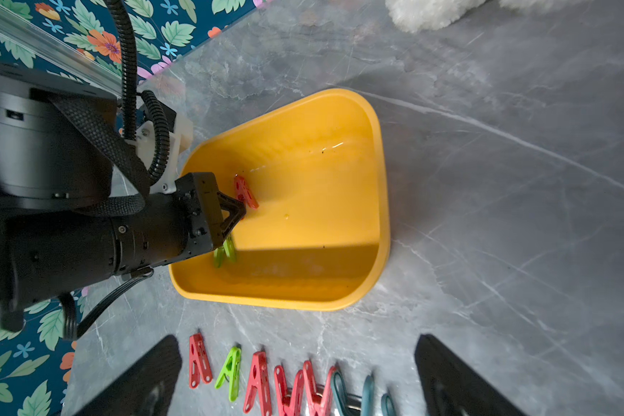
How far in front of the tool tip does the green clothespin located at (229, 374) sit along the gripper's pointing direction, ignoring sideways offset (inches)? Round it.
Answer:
4
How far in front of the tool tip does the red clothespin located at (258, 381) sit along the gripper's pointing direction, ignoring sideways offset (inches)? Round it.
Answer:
3
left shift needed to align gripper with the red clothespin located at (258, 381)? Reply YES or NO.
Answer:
YES
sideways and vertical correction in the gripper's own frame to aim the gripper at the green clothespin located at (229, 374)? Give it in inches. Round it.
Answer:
3 left; 7 down
